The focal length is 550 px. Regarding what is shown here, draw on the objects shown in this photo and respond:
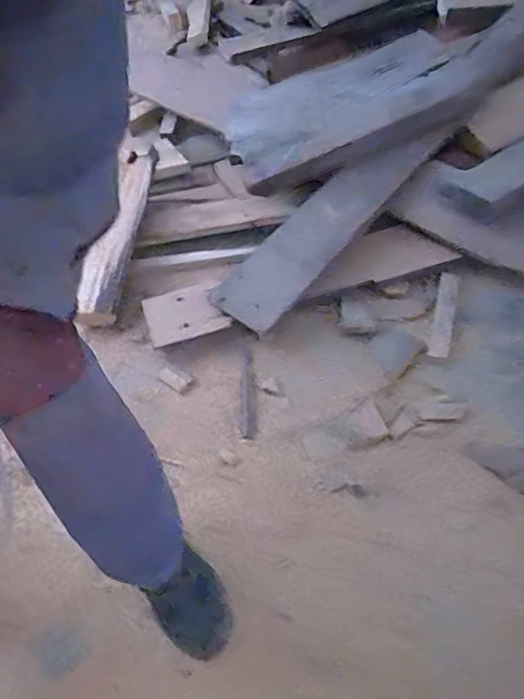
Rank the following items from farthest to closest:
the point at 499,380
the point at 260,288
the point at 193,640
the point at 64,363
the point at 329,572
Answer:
the point at 260,288, the point at 499,380, the point at 329,572, the point at 193,640, the point at 64,363

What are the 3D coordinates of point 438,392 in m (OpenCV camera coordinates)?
(0.343, 0.084, 1.068)

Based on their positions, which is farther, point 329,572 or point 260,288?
point 260,288

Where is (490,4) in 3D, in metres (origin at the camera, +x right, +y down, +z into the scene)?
(0.592, -0.894, 1.436)

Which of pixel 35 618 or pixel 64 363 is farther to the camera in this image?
pixel 35 618

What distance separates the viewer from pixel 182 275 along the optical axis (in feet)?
4.288

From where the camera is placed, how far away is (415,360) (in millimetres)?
1147

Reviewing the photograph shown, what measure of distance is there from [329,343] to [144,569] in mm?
644

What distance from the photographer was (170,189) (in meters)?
1.579

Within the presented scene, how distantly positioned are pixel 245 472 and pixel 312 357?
290mm

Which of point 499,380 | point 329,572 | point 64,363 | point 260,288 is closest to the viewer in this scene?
point 64,363

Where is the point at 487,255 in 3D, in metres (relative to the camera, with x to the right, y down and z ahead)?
(0.540, -0.226, 1.324)

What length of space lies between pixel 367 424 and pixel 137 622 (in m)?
0.526

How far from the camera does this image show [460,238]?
1.329 metres

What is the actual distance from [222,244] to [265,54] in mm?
805

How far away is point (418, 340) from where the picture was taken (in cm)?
118.0

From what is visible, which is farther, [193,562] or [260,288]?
[260,288]

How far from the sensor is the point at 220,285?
1258 mm

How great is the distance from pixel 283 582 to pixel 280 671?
5.05 inches

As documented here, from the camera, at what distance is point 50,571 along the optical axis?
37.64 inches

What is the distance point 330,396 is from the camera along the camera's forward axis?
1.102 metres

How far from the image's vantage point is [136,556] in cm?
66.1

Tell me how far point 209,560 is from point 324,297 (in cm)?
59.2
